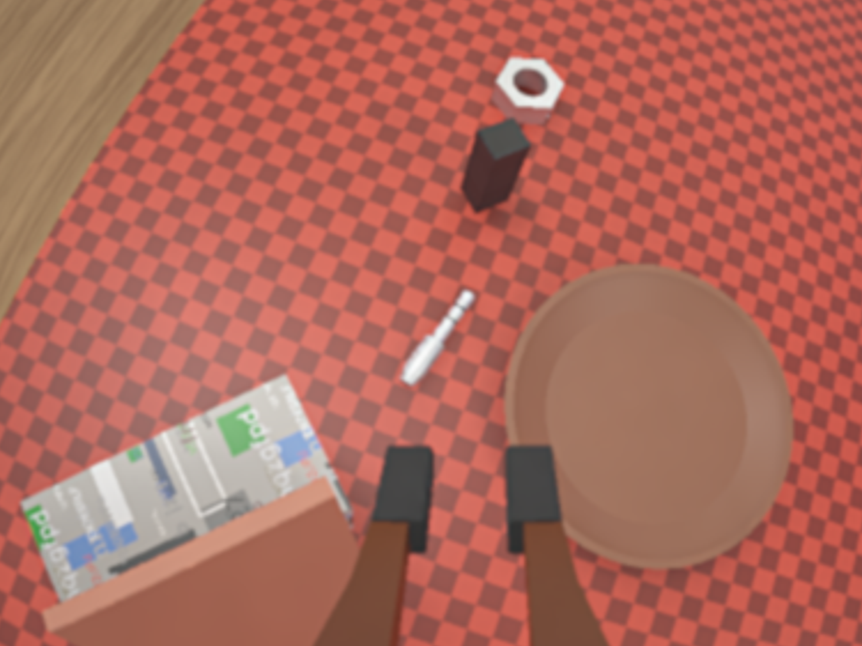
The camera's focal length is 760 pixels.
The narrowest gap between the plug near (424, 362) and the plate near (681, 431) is 0.028 m.
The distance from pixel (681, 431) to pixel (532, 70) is 0.208 m.
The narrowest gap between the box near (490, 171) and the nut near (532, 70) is 0.036 m.
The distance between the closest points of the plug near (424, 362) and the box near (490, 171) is 0.044 m.
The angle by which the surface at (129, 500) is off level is 0 deg.
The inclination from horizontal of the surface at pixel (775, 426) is 30 deg.
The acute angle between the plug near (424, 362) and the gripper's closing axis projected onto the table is 57 deg.
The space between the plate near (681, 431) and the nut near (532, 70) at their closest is 0.094 m.
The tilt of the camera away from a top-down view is 20 deg.
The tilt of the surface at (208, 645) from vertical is 19 deg.
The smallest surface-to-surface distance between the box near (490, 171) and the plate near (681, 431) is 0.055 m.
